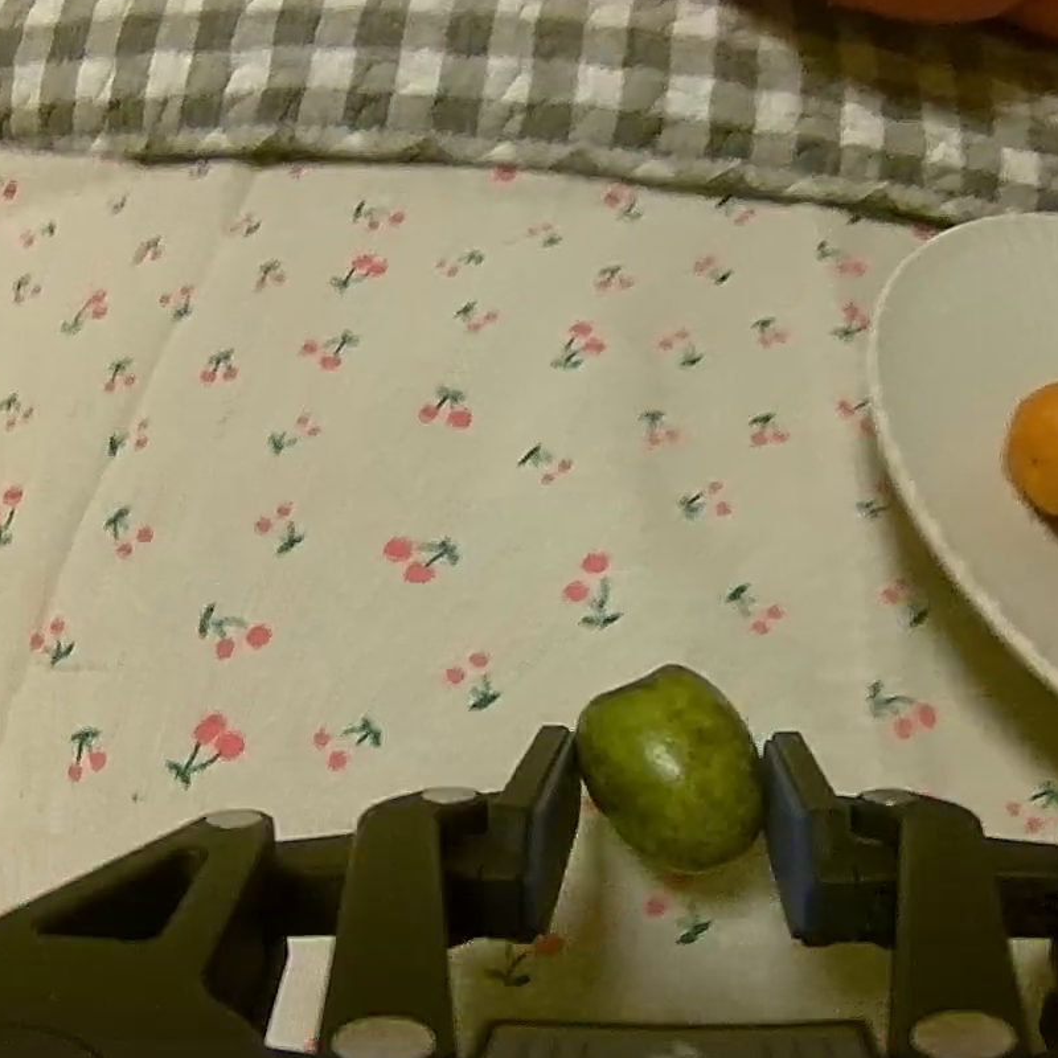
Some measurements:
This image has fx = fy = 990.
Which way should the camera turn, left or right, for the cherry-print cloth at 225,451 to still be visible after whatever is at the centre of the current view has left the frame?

Left.

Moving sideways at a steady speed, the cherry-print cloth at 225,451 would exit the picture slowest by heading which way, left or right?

Right.

